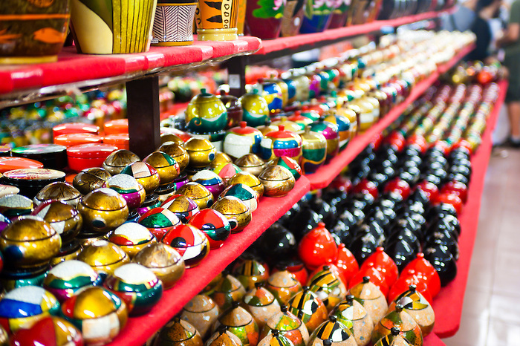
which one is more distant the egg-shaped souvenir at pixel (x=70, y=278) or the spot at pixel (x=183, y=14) spot at pixel (x=183, y=14)
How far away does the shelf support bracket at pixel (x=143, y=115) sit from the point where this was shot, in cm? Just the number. 130.1
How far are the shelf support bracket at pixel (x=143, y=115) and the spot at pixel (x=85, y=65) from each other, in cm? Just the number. 39.6
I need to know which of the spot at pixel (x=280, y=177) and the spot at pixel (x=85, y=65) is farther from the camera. spot at pixel (x=280, y=177)
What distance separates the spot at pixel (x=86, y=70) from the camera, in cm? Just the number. 90.5
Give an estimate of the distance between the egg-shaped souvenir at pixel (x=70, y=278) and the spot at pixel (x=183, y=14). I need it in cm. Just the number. 40.6
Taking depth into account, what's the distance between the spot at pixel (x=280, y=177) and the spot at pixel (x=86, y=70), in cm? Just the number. 48.5
